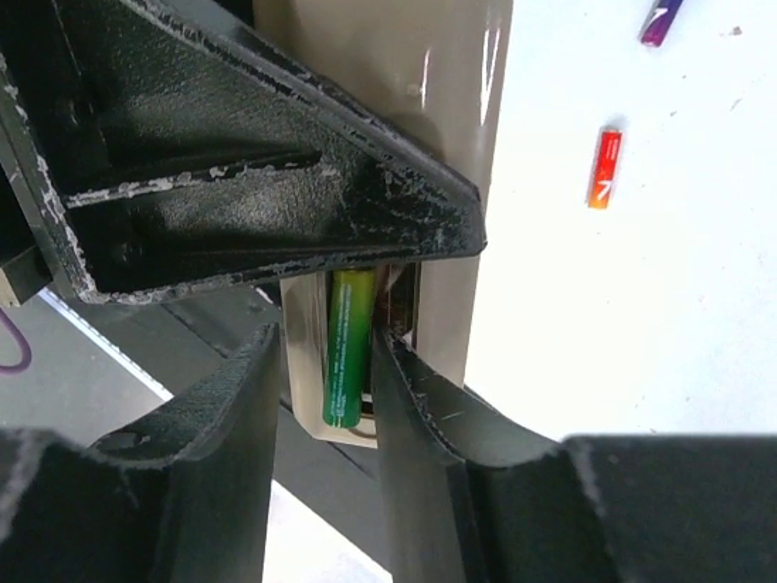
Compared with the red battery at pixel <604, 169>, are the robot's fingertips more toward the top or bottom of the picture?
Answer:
bottom
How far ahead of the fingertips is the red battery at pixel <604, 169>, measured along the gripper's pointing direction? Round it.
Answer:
approximately 16 centimeters
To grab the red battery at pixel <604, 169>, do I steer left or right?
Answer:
right
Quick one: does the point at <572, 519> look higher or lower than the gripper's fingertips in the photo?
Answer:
lower
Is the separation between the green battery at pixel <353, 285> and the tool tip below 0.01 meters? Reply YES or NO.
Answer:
NO
